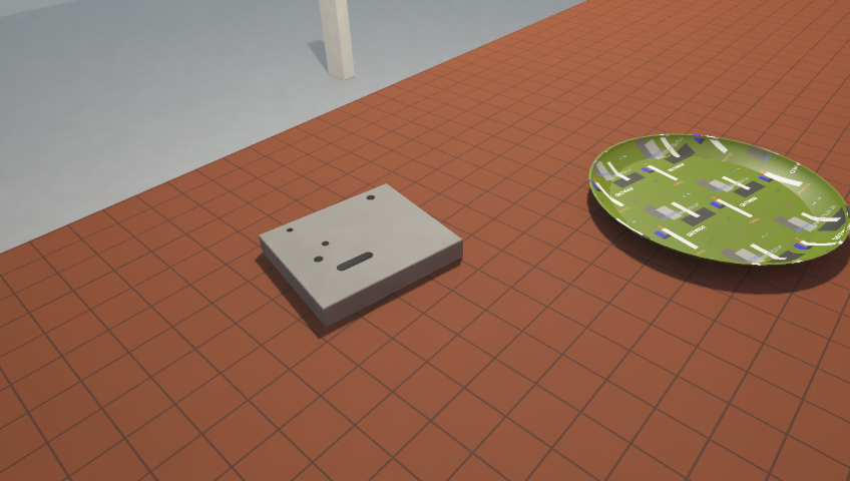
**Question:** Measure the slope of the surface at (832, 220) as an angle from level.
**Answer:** about 34°

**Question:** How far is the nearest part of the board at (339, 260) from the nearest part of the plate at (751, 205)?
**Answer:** about 9.4 cm

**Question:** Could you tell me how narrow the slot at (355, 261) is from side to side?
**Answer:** about 0.6 cm

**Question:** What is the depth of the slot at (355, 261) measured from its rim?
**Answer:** about 0.4 cm

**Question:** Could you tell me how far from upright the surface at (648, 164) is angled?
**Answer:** about 90°

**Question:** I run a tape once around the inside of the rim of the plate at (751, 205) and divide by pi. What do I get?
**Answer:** about 15.3 cm

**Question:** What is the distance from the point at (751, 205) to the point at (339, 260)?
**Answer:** about 27.0 cm

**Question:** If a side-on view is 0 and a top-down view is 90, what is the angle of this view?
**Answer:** about 38°

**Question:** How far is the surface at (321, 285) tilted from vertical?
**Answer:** about 90°

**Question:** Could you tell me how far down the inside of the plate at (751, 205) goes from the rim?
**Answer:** about 1.0 cm

